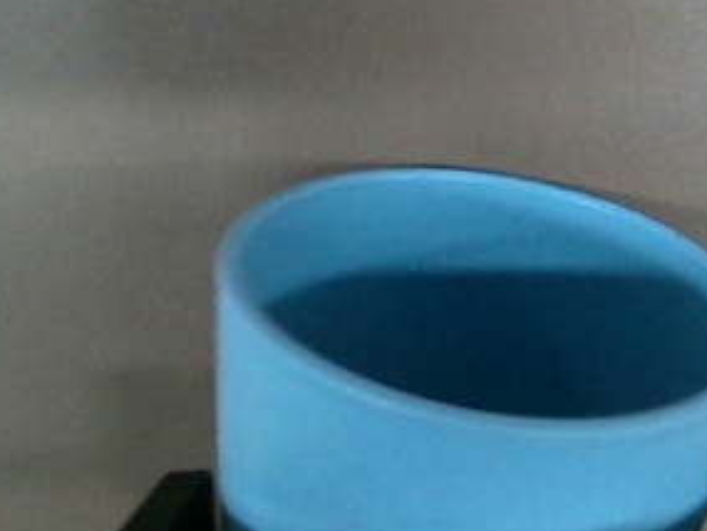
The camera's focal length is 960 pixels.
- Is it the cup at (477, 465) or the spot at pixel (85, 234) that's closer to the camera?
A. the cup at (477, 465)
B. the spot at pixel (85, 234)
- A
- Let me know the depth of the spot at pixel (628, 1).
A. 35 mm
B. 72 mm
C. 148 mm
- C
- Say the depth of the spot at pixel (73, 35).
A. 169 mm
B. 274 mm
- A
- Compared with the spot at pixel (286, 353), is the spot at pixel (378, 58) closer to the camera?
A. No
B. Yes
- A
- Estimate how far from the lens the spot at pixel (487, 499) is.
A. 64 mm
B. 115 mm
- B
